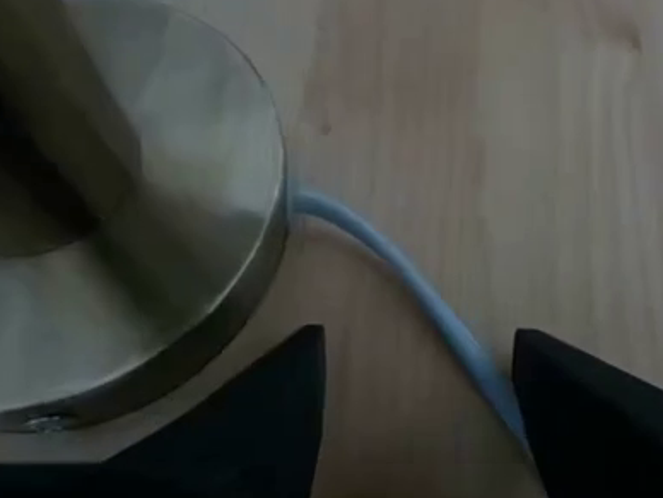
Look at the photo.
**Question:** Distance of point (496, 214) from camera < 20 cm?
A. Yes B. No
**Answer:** A

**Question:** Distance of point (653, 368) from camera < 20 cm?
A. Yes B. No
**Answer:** A

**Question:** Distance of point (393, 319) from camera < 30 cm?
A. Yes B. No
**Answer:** A

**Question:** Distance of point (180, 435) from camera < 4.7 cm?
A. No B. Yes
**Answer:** A

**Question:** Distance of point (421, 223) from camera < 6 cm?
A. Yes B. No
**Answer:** B

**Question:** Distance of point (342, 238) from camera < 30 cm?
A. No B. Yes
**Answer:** B

